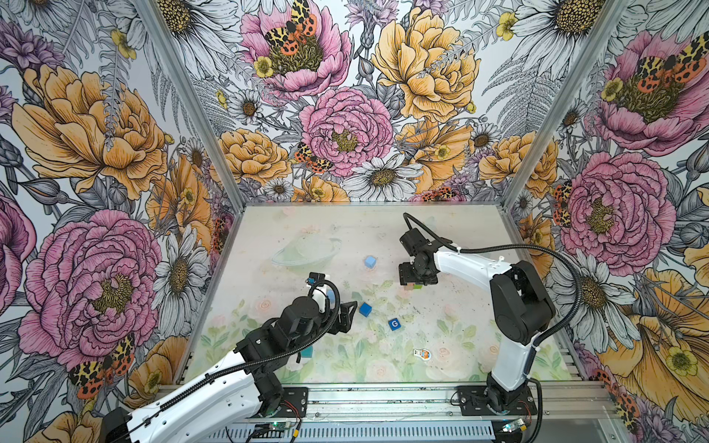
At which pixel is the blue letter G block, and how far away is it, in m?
(394, 324), 0.880 m
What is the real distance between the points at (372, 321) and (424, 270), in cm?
26.1
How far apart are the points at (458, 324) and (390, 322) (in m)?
0.217
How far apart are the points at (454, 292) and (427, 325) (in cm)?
16.3
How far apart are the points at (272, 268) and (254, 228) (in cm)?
22.5
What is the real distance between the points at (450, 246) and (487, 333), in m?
0.408
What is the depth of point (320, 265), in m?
1.041
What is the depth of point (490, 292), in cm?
54.9
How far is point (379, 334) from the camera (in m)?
0.874
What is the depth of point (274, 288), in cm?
98.1
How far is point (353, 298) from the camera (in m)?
0.951
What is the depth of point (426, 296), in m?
0.954
